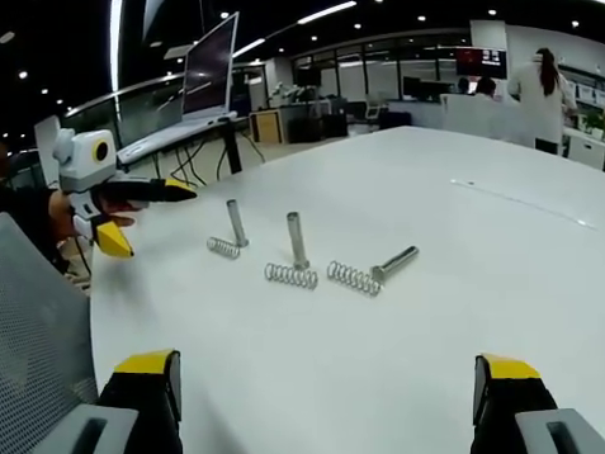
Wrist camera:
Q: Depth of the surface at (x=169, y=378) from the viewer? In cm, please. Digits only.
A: 8.0
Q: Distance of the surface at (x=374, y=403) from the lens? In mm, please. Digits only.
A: 133
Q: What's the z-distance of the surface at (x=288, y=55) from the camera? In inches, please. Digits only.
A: 218.1
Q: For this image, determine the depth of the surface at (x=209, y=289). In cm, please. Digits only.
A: 26.0
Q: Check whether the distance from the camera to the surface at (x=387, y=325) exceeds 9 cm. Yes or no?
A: Yes
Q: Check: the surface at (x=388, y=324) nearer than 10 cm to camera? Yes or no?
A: No
